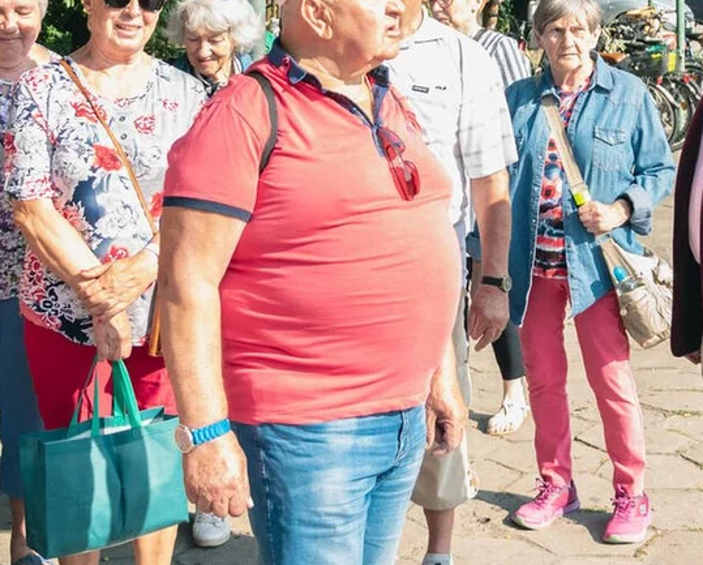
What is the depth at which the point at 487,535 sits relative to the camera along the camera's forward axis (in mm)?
4743

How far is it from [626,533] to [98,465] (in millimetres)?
1938

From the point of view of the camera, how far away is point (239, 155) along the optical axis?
2.53m

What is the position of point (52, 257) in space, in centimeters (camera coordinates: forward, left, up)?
(355, 74, 6)

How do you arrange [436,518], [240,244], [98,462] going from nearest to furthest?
[240,244], [98,462], [436,518]

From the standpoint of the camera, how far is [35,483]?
11.4 ft

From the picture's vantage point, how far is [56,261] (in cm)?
355

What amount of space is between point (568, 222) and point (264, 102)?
225 centimetres

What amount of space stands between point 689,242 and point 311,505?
4.49 feet

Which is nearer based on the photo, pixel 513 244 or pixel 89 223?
pixel 89 223

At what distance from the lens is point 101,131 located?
11.9 ft

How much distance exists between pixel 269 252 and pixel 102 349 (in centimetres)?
112

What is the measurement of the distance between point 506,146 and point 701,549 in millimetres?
1500

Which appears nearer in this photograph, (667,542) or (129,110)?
(129,110)

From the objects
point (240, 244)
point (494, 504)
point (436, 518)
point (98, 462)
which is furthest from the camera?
point (494, 504)

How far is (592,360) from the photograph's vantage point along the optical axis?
4.71 m

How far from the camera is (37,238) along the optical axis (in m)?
3.57

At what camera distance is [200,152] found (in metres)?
2.55

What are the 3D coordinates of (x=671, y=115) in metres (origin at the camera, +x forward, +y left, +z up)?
(12.60, -2.88, 1.50)

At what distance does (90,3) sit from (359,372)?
157 centimetres

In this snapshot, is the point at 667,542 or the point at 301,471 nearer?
the point at 301,471

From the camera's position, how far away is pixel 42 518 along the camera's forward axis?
345 cm

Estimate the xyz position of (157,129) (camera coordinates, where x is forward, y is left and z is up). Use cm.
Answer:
(376, 52, 41)
